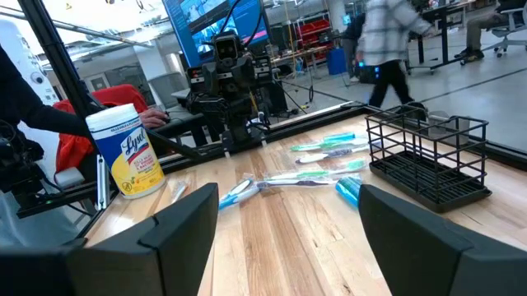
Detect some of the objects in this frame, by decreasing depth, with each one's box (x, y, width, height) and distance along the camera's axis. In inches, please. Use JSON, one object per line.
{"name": "blue bin", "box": [326, 49, 21, 26], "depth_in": 219.1}
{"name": "computer monitor", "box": [319, 32, 12, 12], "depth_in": 210.2}
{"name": "gray office chair", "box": [483, 2, 44, 56], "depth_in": 160.3}
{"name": "gray office chair", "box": [148, 72, 41, 37], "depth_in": 107.7}
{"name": "red jacket", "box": [54, 85, 94, 88], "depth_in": 55.0}
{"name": "computer monitor", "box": [163, 0, 106, 67], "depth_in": 53.3}
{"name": "blue cylindrical package", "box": [324, 132, 32, 10], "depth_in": 25.3}
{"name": "packaged toothbrush", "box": [171, 180, 18, 24], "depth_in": 24.8}
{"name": "packaged toothbrush", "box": [290, 137, 78, 14], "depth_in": 23.7}
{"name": "Lysol wipes canister", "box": [86, 104, 79, 95], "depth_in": 23.2}
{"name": "packaged toothbrush", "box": [218, 174, 42, 36], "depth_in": 21.0}
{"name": "packaged toothbrush", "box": [257, 178, 80, 11], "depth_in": 20.4}
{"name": "packaged toothbrush", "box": [265, 158, 102, 23], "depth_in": 19.8}

